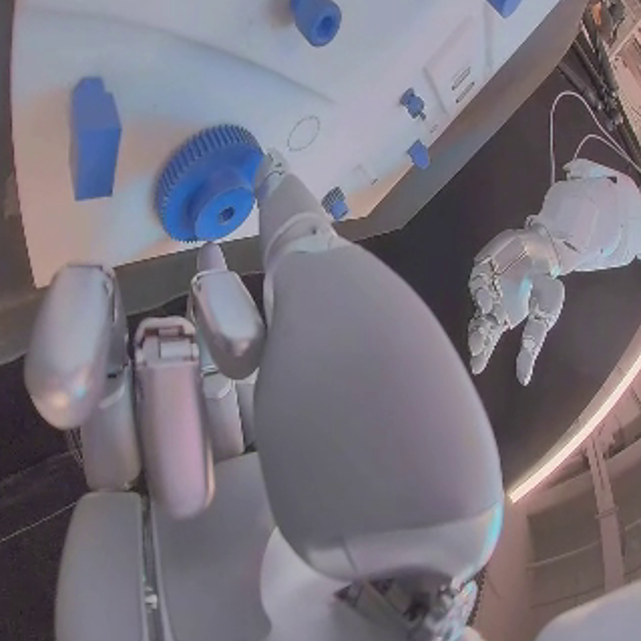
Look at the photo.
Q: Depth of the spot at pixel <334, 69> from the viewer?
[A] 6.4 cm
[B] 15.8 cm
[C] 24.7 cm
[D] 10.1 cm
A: D
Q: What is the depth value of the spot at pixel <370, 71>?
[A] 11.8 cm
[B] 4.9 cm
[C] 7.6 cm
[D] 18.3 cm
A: A
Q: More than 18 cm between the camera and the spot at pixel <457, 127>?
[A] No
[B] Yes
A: B
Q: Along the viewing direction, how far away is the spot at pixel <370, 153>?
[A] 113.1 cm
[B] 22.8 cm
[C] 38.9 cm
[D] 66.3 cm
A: B
